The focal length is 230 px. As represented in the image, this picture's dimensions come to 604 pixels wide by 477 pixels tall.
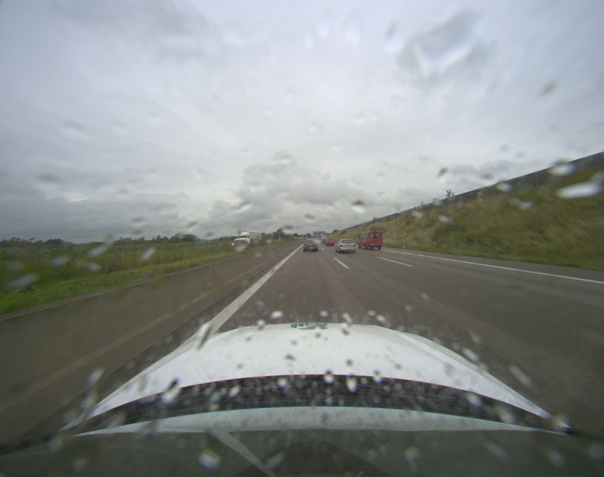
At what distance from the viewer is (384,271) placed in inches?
402

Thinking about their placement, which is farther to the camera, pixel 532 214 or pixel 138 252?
pixel 532 214

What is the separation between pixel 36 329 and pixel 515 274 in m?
12.6

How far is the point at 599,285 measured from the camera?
666cm

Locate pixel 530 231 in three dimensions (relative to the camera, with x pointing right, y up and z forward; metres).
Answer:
(17.76, 0.45, 17.92)

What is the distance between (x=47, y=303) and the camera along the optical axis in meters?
2.33

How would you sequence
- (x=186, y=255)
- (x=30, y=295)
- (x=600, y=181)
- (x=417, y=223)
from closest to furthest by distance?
(x=30, y=295) < (x=186, y=255) < (x=600, y=181) < (x=417, y=223)

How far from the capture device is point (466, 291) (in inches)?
246

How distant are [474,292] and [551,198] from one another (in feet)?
74.9

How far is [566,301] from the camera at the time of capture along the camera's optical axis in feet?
17.0

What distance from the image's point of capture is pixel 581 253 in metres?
13.3

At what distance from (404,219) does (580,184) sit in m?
35.4

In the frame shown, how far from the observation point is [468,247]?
2248 centimetres

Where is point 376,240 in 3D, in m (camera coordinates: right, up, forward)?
(8.45, -0.36, 27.03)

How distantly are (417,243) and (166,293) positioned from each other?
3467 cm

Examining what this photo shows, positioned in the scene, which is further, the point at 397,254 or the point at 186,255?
the point at 397,254

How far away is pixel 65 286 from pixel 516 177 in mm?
38401

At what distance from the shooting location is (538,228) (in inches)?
699

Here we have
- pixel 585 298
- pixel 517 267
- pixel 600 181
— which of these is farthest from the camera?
pixel 600 181

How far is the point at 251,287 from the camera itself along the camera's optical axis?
718 centimetres

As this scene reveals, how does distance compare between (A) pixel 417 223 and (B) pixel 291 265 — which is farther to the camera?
(A) pixel 417 223

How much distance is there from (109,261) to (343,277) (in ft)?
22.8

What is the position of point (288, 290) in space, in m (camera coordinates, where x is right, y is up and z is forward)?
(-0.52, -1.55, 6.65)
